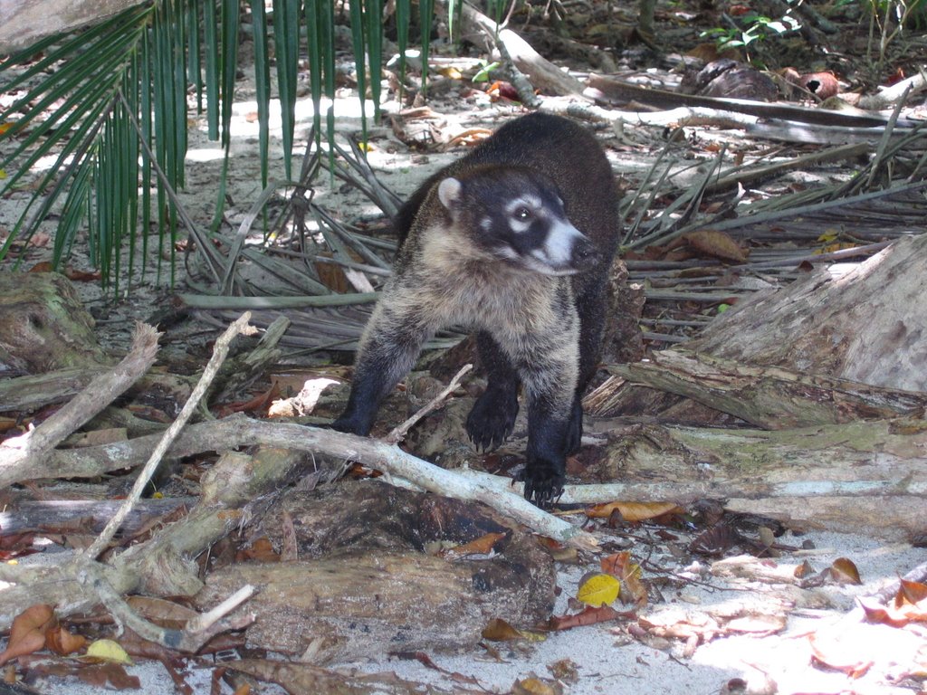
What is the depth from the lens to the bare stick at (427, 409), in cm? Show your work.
Edge pixels: (388, 443), (473, 367)
Physical span parallel to the image plane ~ 35.2 cm
Span in the image = sqrt((473 - 388)**2 + (443 - 367)**2) = 114 px
Focal length ~ 1020 px
Distance from the camera = focal length * physical span / span in the image = 1020 * 35.2 / 114 = 314.9 cm
